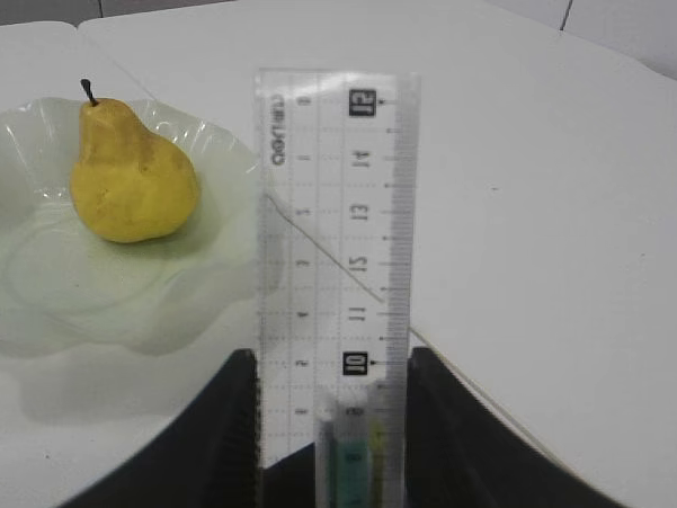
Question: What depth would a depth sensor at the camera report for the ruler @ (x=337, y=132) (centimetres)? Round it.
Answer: 10 cm

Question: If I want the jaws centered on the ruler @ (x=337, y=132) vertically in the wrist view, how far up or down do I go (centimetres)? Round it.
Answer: up: 5 cm

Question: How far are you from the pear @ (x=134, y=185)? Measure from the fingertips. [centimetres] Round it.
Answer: 24 cm

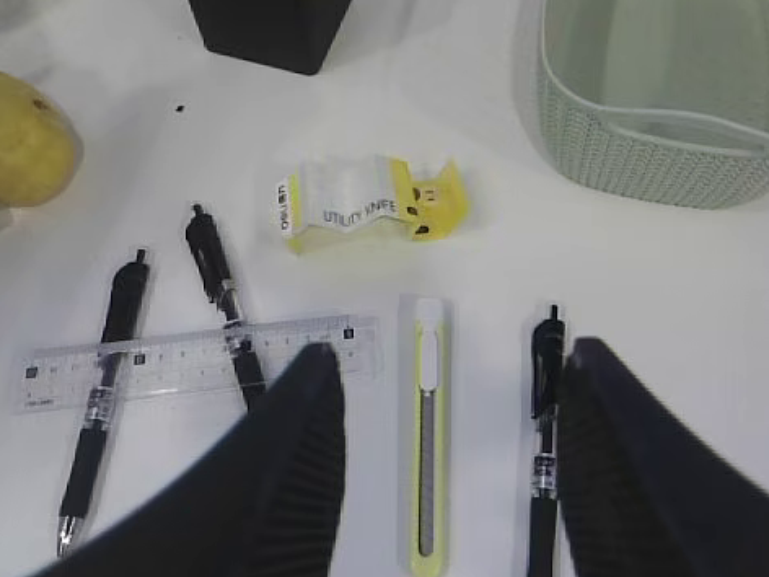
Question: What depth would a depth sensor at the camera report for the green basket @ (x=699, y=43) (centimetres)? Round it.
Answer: 50 cm

